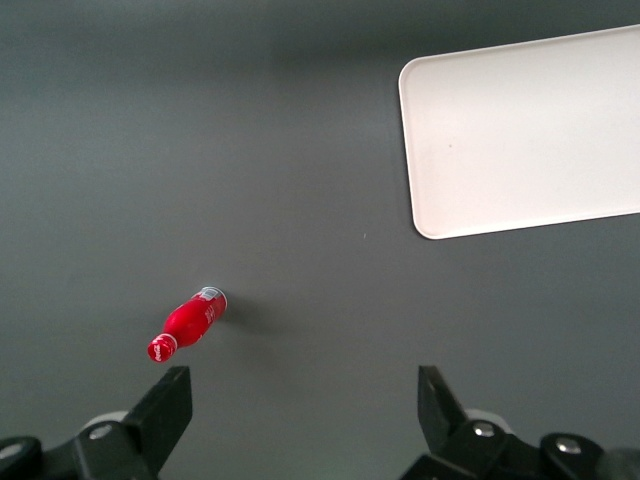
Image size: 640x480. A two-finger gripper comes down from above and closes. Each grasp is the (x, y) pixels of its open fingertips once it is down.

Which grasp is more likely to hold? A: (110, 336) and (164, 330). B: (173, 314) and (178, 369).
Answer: B

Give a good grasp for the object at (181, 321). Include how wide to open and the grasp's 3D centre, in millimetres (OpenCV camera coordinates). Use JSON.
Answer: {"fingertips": [[158, 323], [188, 351]], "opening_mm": 50, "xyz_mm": [-182, 116, 462]}

